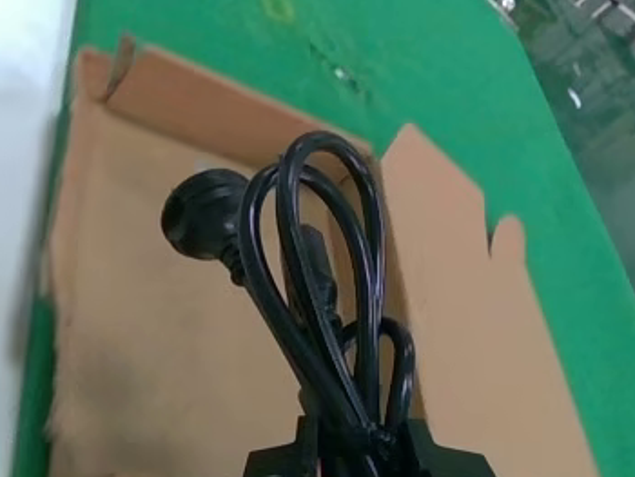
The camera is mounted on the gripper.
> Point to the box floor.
<138, 327>
